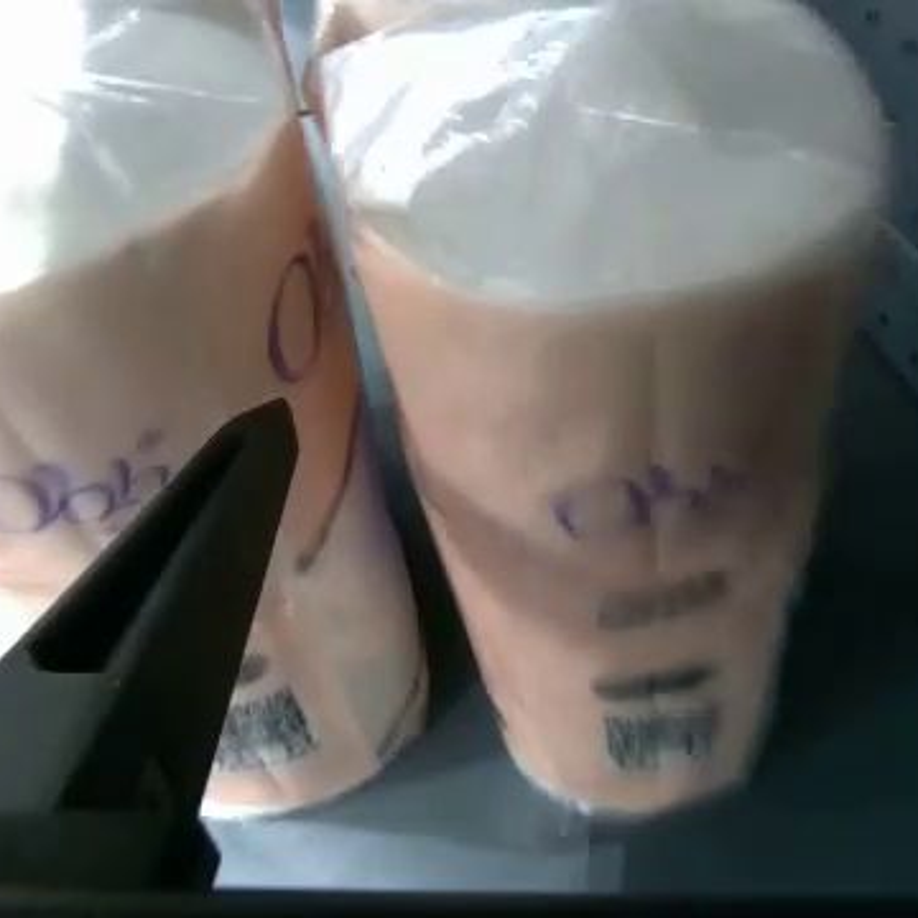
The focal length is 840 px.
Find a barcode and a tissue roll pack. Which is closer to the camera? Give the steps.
Barcode: at (654, 740), depth ~ 19.3 cm
Tissue roll pack: at (34, 279), depth ~ 10.0 cm
Comparison: 10.0 < 19.3
Closer: tissue roll pack
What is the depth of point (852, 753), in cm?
24.3
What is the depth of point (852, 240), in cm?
10.5
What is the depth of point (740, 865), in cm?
22.3
